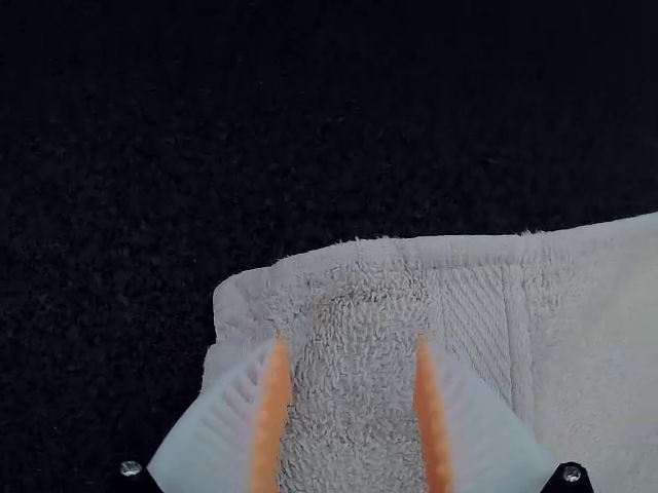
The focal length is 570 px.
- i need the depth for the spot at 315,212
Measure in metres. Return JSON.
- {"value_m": 0.155}
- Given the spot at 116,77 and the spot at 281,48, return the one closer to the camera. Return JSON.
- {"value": "spot at 116,77"}
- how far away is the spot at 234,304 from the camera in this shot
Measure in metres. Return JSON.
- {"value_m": 0.135}
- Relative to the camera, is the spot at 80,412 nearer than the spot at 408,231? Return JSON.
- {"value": true}
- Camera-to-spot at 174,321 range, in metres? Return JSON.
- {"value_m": 0.131}
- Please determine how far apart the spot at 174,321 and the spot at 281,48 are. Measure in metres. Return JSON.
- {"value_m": 0.097}
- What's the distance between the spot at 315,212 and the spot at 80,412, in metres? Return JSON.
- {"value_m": 0.083}
